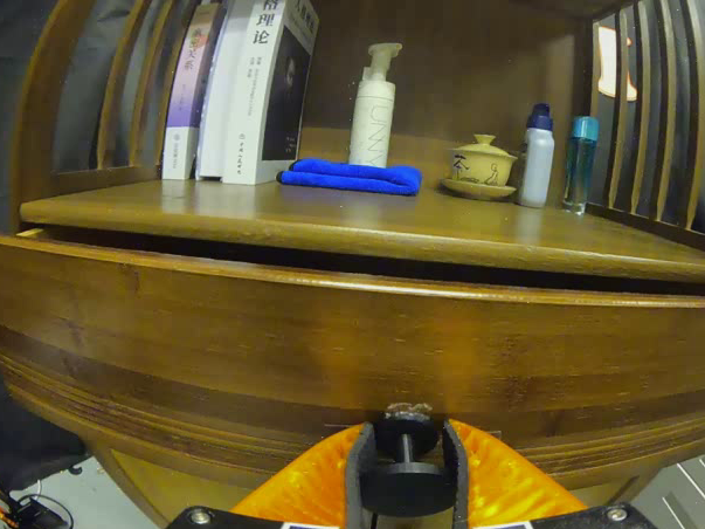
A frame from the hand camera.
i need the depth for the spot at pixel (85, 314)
14.0 cm.
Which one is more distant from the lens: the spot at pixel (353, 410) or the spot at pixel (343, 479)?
The spot at pixel (353, 410).
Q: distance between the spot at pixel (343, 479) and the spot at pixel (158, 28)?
42.5 cm.
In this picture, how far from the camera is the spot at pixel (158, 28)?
27.0 cm.
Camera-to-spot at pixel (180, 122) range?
34.6 cm.
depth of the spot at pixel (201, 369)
14.1 cm.
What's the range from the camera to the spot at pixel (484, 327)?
12.8 cm.
